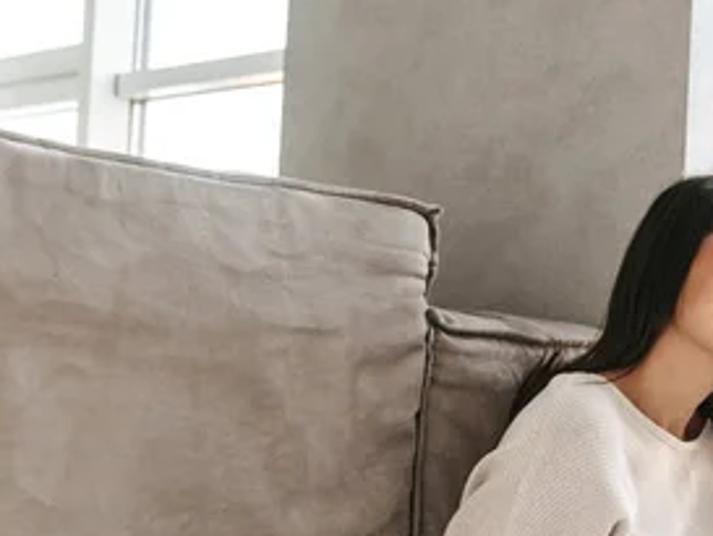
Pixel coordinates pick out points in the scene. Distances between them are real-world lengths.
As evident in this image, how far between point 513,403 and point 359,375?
21 cm

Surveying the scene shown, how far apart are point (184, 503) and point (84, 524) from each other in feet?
0.32

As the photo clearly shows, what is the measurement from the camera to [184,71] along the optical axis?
9.34ft

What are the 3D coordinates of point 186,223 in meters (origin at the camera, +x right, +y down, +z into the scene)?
(-0.15, -0.04, 1.29)

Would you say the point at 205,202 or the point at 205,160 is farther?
the point at 205,160

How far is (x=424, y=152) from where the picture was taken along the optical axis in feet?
6.62

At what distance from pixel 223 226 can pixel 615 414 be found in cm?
39

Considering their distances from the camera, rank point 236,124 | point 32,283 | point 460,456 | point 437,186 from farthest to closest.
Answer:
point 236,124, point 437,186, point 460,456, point 32,283

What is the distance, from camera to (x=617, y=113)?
176 cm

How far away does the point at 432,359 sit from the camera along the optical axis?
1.50 meters

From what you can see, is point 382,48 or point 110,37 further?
point 110,37

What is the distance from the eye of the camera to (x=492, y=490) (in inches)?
51.9

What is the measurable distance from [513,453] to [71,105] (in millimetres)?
2116

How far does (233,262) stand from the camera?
1323 mm

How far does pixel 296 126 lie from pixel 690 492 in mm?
1031

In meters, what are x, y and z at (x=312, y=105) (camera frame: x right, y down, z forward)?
(-0.06, -0.24, 2.21)

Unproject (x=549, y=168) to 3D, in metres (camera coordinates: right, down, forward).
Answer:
(0.24, -0.13, 1.84)

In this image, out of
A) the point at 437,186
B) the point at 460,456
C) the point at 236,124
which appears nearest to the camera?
the point at 460,456

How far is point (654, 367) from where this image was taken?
1.41 m

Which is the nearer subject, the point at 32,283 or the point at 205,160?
the point at 32,283

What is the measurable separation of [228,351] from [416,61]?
0.83 m

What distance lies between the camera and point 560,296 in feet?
5.93

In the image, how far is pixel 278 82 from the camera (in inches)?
107
